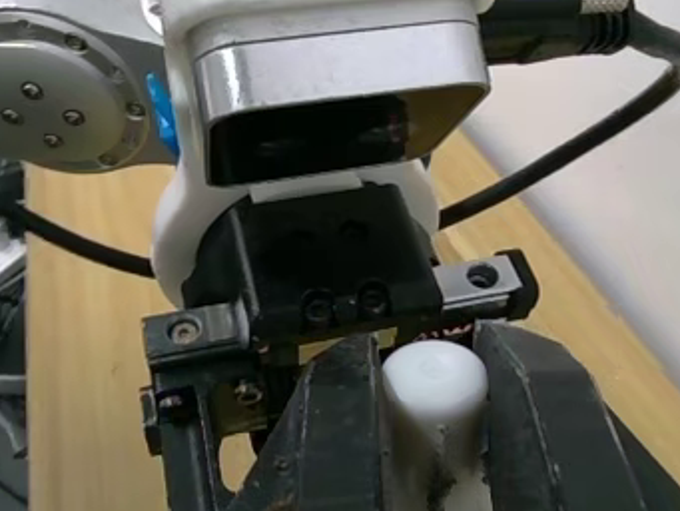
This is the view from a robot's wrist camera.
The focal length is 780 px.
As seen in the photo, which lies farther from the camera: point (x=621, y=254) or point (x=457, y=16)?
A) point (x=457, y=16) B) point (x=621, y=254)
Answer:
B) point (x=621, y=254)
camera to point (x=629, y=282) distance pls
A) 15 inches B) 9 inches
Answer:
A) 15 inches
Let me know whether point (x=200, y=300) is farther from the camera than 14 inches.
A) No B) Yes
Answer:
A) No
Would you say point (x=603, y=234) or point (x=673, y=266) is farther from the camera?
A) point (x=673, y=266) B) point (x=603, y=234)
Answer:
B) point (x=603, y=234)
